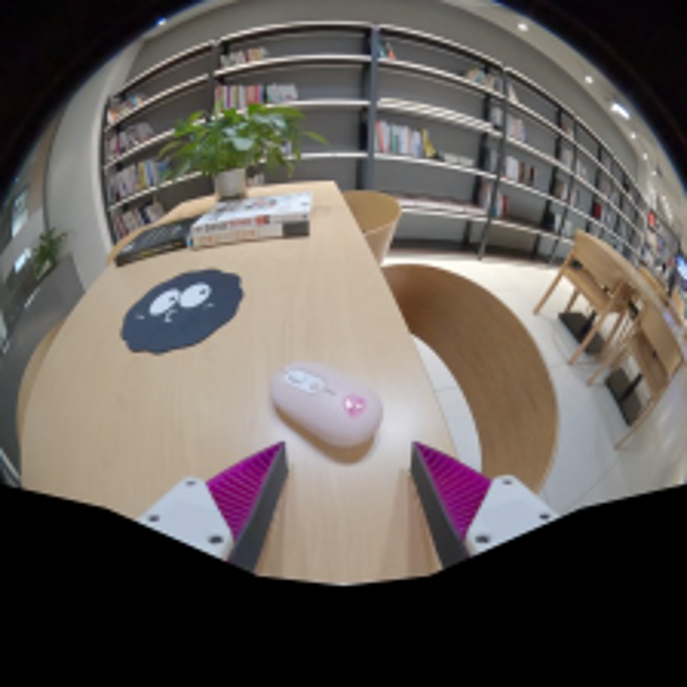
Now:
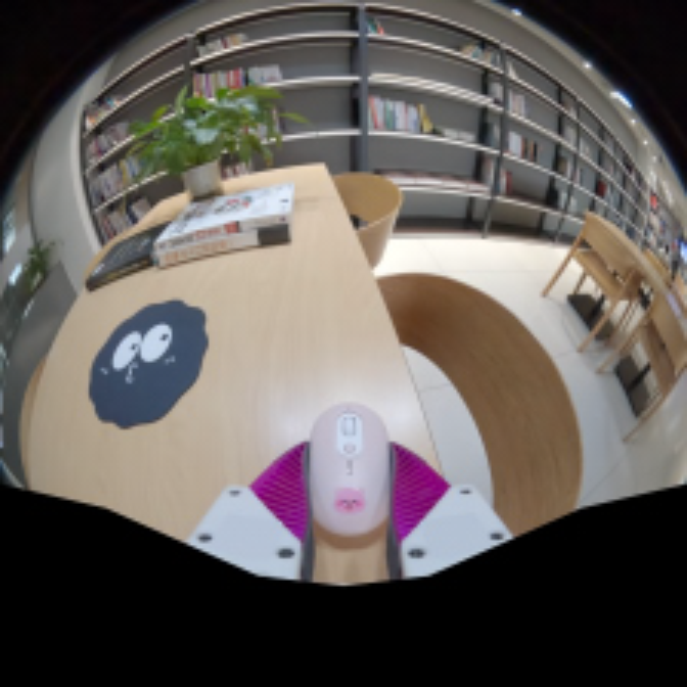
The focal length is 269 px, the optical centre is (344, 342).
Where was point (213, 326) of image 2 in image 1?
[247, 285]
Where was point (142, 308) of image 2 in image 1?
[178, 274]
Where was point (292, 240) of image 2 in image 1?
[311, 234]
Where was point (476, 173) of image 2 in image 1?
[474, 197]
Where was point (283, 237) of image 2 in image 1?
[303, 231]
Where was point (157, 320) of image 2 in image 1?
[195, 281]
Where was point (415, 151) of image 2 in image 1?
[417, 175]
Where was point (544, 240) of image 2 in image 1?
[538, 263]
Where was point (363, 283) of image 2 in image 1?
[367, 264]
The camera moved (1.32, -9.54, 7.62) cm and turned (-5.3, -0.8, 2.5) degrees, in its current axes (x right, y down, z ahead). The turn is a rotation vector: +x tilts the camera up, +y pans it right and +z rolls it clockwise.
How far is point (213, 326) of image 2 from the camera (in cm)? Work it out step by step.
Same point in image 1: (247, 285)
Lens distortion: too large to triangulate
Depth by eye ≈ 29.9 cm
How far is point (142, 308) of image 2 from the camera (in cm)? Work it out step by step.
Same point in image 1: (178, 274)
Lens distortion: too large to triangulate
Depth by eye ≈ 32.9 cm
